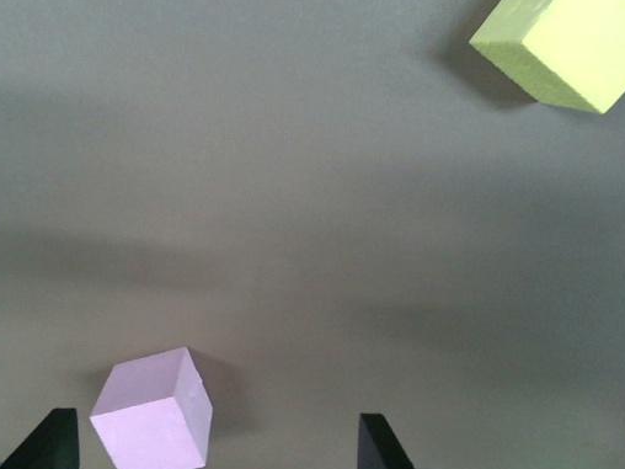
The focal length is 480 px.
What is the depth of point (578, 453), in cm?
39.1
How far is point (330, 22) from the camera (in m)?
0.27
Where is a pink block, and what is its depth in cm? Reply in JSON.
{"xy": [153, 414], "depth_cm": 30.1}
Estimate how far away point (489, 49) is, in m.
0.26
